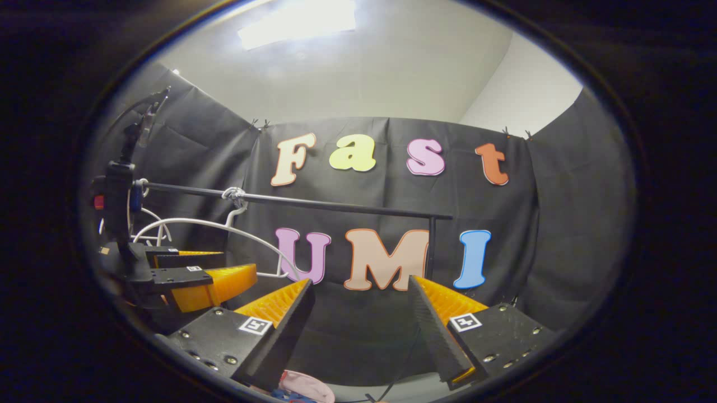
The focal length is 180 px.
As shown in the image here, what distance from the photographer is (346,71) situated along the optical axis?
42.50 inches

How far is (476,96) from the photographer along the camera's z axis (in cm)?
107.0

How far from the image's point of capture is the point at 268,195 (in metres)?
0.894

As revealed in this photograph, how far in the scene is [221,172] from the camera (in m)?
0.782

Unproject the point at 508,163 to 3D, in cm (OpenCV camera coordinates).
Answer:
(76.6, -24.9, 65.2)

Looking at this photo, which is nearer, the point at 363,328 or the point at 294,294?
the point at 294,294

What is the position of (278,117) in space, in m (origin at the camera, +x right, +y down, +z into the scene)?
(-0.708, -0.872, 1.250)

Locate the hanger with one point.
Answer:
(224, 228)

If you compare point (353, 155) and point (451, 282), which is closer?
point (451, 282)

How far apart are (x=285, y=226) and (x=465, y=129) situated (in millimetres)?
1126

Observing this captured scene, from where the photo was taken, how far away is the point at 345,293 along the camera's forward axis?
0.673 m

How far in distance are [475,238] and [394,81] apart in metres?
1.500

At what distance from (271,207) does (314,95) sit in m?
1.250

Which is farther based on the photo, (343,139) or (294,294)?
(343,139)

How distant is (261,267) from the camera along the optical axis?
763 millimetres

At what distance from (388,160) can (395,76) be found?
3.491ft

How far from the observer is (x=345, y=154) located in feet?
2.908

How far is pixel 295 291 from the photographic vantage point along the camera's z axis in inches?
4.67
